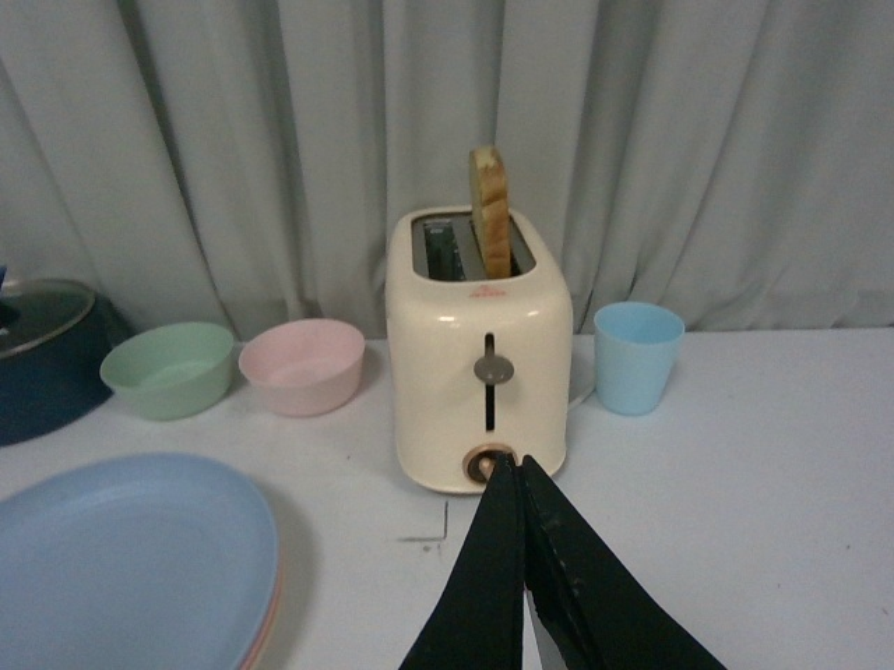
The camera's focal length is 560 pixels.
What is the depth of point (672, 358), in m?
0.475
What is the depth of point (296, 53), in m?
0.444
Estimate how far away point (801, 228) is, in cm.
53.9
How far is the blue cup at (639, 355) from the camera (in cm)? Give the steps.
True span: about 10.3 cm
Edges: (639, 303), (639, 413)
Span in pixels = 413 - 303 = 110 px
Depth = focal length * true span / span in pixels = 560 * 10.3 / 110 = 52.4 cm
